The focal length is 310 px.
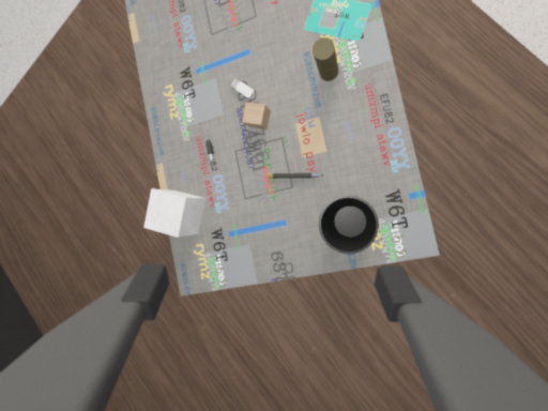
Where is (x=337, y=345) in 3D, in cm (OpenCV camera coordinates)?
(9.4, 20.6, 45.8)

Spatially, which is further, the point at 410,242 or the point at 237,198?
the point at 237,198

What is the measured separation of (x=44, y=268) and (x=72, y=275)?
71 millimetres

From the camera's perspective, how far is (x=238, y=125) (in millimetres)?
501

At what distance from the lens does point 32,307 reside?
0.622 m

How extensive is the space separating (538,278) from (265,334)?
0.376 metres

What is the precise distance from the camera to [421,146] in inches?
16.83

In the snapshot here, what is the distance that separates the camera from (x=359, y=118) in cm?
45.0

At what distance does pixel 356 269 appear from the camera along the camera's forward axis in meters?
0.451

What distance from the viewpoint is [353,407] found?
45.2cm

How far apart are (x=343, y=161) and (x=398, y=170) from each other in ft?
0.256

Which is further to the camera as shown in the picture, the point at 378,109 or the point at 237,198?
the point at 237,198

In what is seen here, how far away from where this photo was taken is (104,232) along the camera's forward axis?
0.574 meters

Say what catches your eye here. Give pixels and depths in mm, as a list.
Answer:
- pen [292, 176]: 468 mm
- plug [210, 149]: 505 mm
- cylinder [325, 58]: 392 mm
- card [338, 18]: 457 mm
- cup [348, 224]: 450 mm
- cube [256, 116]: 460 mm

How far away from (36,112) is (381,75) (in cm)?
65.1

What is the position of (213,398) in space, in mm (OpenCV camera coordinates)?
(-100, 319, 513)

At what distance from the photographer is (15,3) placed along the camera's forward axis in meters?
1.597

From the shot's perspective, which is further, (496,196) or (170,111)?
(170,111)
